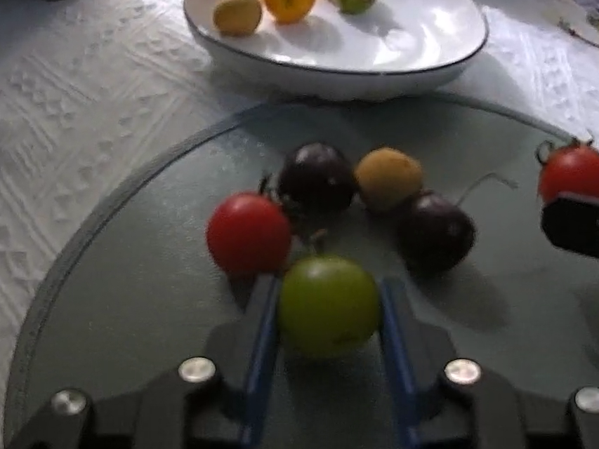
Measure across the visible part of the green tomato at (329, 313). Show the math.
Actual size ≈ 2.8 cm
Opposite edges: (329, 255), (329, 358)
Size in the image = 358 − 255 = 103 px
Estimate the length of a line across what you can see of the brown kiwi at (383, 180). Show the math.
Actual size ≈ 2.5 cm
Opposite edges: (359, 194), (418, 161)
Size in the image = √((418 − 359)² + (194 − 161)²) = 68 px
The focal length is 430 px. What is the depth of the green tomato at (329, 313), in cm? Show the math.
Depth = focal length × actual size ÷ size in the image = 430 × 2.8 ÷ 103 = 11.7 cm
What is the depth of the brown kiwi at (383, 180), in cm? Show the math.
Depth = focal length × actual size ÷ size in the image = 430 × 2.5 ÷ 68 = 15.8 cm
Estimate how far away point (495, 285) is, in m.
0.15
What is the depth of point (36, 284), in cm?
13.0
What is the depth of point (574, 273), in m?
0.16
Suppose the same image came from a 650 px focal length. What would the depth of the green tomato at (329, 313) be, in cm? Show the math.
Depth = focal length × actual size ÷ size in the image = 650 × 2.8 ÷ 103 = 17.7 cm
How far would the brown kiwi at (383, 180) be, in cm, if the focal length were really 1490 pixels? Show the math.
Depth = focal length × actual size ÷ size in the image = 1490 × 2.5 ÷ 68 = 54.8 cm
